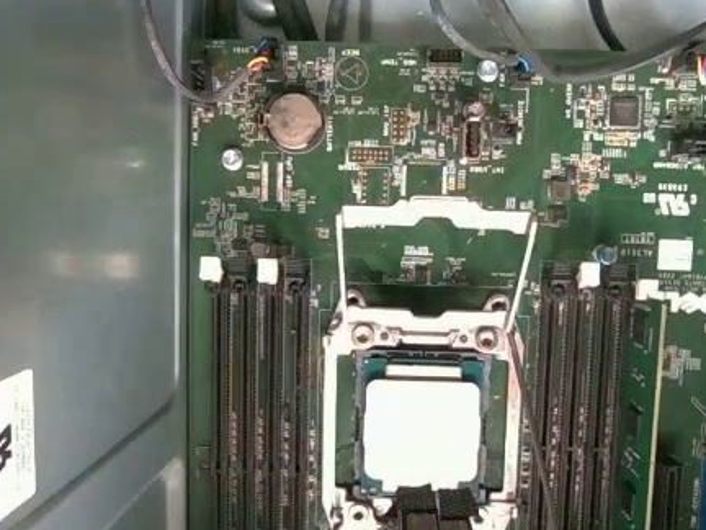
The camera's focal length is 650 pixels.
Of the spot at (620, 44) and the spot at (116, 521), the one sitting further away is the spot at (620, 44).
In terms of distance to the camera, between the spot at (424, 156) and the spot at (108, 290) the larger belongs to the spot at (424, 156).
The estimated depth of the spot at (670, 329) from the camera is 243 millimeters.
From the lens, the motherboard at (417, 130) is about 244 millimeters away.
The nearer to the camera, of the spot at (144, 416) and the spot at (72, 197), is the spot at (72, 197).
Between the spot at (620, 44) and the motherboard at (417, 130), the distance is 83 millimeters.
The 3D distance between the spot at (108, 290) and the spot at (424, 156) comes to 121 millimeters.
